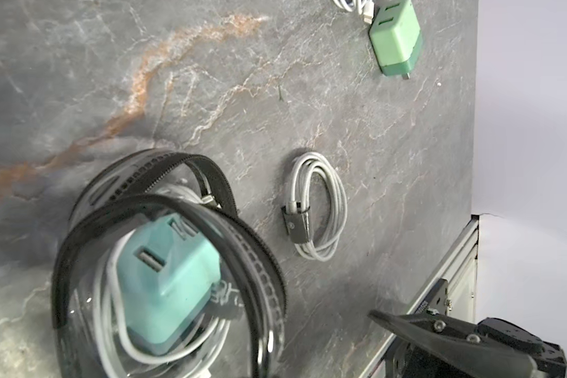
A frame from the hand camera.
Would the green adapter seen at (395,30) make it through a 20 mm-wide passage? nope
